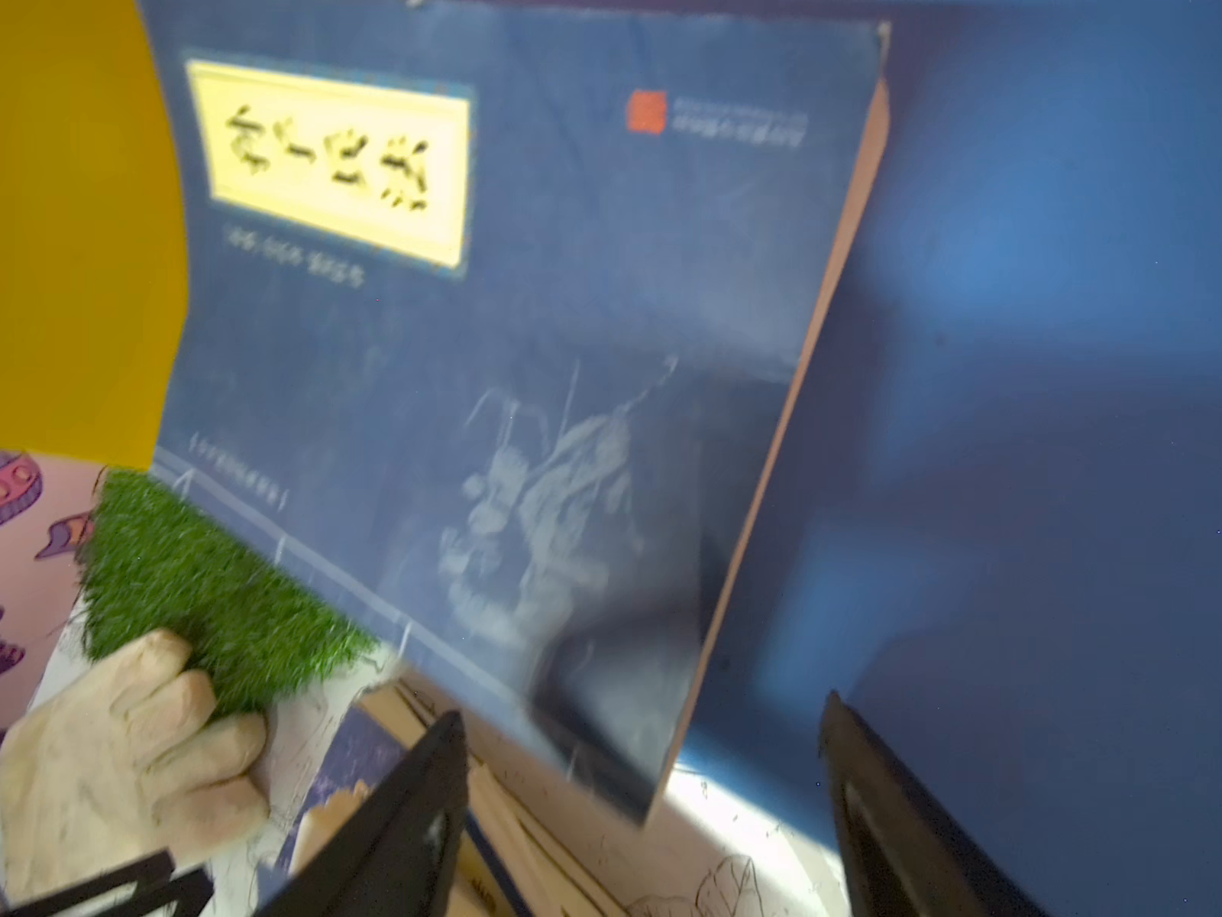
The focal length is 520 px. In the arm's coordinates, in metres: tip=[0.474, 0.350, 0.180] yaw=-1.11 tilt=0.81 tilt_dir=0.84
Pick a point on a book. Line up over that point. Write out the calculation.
Book: at (522, 218)
Spot straight below the gripper: (637, 741)
Error right in the image ~ -0.015 m
Error up in the image ~ 0.091 m
Image right, in the arm's axes = (cos(yaw), sin(yaw)) = (cos(-1.11), sin(-1.11)) = (0.445, -0.896)
Image up, in the arm's axes = (-sin(yaw), cos(yaw)) = (0.896, 0.445)
Move = error right * image right + error up * image up = -0.015 * (0.445, -0.896) + 0.091 * (0.896, 0.445) = (0.075, 0.054) m
Goal = tip + move = (0.474, 0.350) + (0.075, 0.054) = (0.549, 0.404) m
Length of the move = sqrt(0.075**2 + 0.054**2) = 0.092 m
Lined up to begin with (within 0.02 m)? 0.092 >= 0.02, so no
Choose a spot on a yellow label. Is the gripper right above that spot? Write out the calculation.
Yellow label: at (348, 157)
Spot straight below the gripper: (637, 741)
Error right in the image ~ -0.061 m
Error up in the image ~ 0.117 m
Image right, in the arm's axes = (cos(yaw), sin(yaw)) = (cos(-1.11), sin(-1.11)) = (0.445, -0.896)
Image up, in the arm's axes = (-sin(yaw), cos(yaw)) = (0.896, 0.445)
Move = error right * image right + error up * image up = -0.061 * (0.445, -0.896) + 0.117 * (0.896, 0.445) = (0.078, 0.107) m
Goal = tip + move = (0.474, 0.350) + (0.078, 0.107) = (0.552, 0.457) m
Length of the move = sqrt(0.078**2 + 0.107**2) = 0.132 m
Lined up (within 0.02 m)? 0.132 >= 0.02, so no
